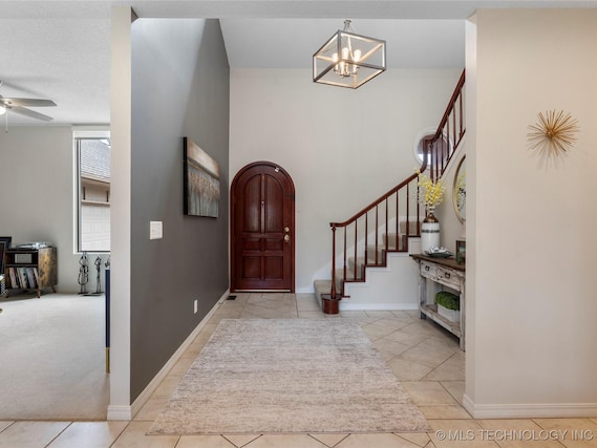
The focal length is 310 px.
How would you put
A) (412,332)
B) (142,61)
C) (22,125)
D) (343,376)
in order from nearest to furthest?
(142,61) → (343,376) → (412,332) → (22,125)

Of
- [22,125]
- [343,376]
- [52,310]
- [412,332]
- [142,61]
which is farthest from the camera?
[22,125]

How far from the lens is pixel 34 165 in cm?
515

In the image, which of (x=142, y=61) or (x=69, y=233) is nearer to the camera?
(x=142, y=61)

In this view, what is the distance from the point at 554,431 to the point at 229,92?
5.45 m

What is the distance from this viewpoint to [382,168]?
527 centimetres

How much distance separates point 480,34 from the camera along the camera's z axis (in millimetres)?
1842

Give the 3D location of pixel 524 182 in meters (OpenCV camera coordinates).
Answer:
(1.33, -0.25, 1.86)

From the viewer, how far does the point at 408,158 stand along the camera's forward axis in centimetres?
527

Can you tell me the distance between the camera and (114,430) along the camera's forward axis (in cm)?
170

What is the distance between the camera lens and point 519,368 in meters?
1.88

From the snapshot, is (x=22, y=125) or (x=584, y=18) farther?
(x=22, y=125)

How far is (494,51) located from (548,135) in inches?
23.1

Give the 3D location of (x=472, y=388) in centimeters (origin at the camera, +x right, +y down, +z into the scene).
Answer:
(105, 100, 189)

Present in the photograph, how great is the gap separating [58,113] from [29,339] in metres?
3.44

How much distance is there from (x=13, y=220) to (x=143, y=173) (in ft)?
16.5

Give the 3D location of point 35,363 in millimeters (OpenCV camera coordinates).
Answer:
(-2210, 1170, 2545)

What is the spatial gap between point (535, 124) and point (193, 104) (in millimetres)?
2851

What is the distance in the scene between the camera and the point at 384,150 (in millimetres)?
5273

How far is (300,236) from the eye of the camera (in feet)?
17.1

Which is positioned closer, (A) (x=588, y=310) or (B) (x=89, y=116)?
(A) (x=588, y=310)

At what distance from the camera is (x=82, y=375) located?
7.70 feet

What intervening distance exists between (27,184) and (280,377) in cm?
559
